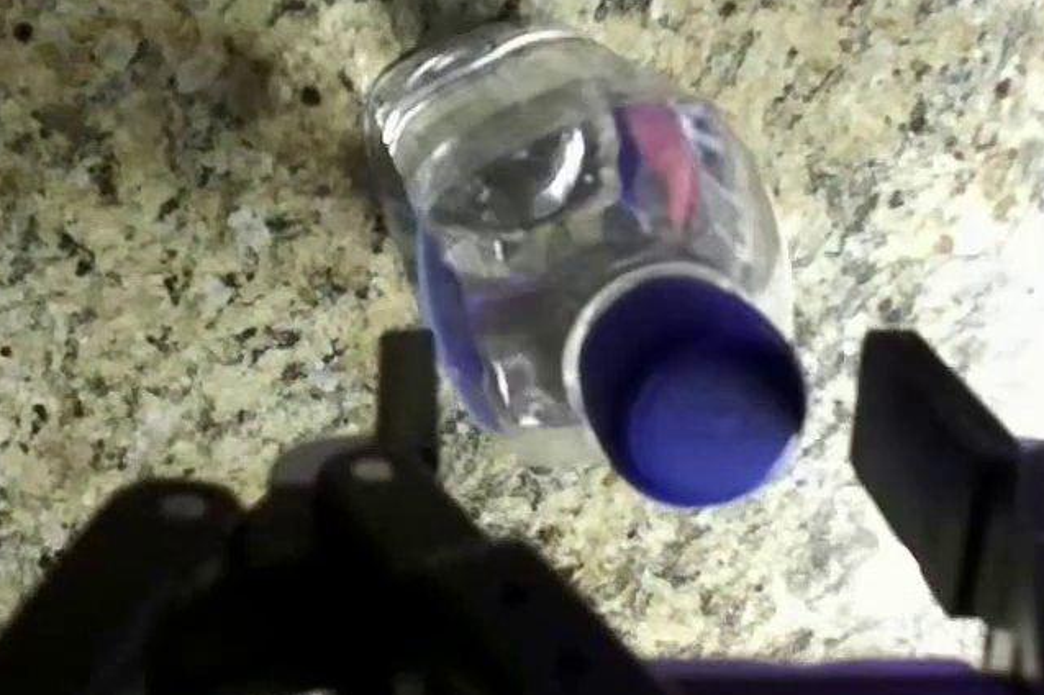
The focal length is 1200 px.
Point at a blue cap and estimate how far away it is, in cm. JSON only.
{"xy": [689, 369], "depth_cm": 16.6}
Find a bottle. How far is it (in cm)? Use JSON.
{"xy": [572, 197], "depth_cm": 20.3}
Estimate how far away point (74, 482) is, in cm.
35.1
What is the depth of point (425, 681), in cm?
9.9
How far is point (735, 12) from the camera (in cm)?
33.2
